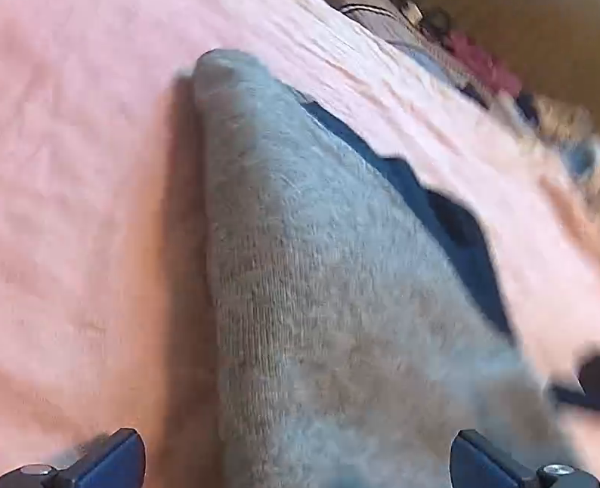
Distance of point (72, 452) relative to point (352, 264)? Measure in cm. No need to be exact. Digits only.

12

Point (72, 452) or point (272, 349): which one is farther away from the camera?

point (272, 349)

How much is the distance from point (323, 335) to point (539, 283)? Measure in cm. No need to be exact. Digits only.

39

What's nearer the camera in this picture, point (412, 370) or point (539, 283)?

point (412, 370)

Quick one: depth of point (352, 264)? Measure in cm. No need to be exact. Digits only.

20

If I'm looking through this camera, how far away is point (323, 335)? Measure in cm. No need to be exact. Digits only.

17

